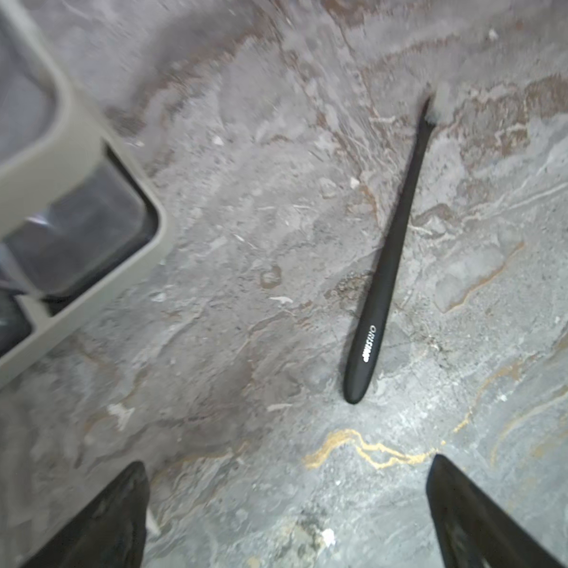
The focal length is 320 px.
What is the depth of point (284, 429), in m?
0.17
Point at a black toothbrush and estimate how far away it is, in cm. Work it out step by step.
Position in the image: (370, 330)
Endpoints: (349, 403), (434, 104)
Size in pixels = sqrt((434 - 349)^2 + (403 - 104)^2) = 311 px
Real size: about 18.7 cm
Distance from the camera = focal length * real size / size in pixels = 320 * 18.7 / 311 = 19.2 cm
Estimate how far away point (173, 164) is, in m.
0.19
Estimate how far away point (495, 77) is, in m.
0.22
